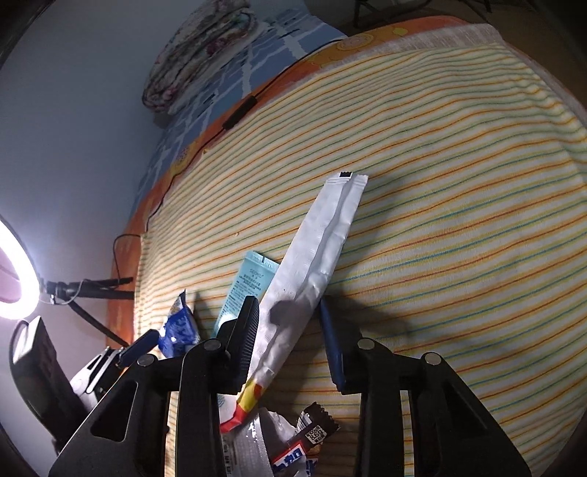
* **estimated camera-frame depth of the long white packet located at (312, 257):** 12.0 centimeters
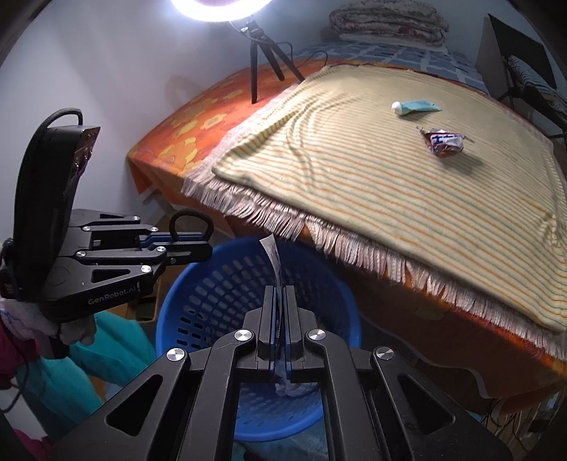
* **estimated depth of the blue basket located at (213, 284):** 32.2 centimeters
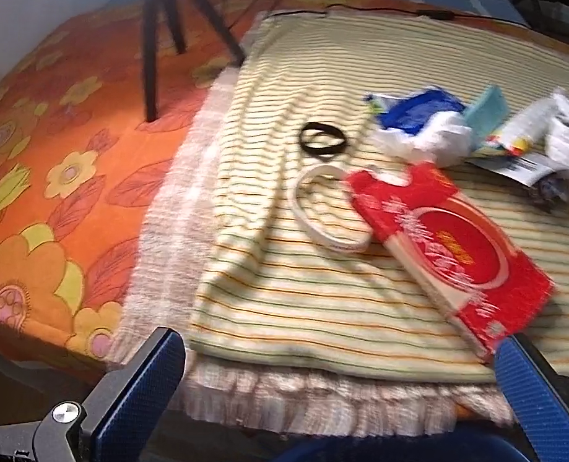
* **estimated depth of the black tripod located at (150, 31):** 33.1 centimeters
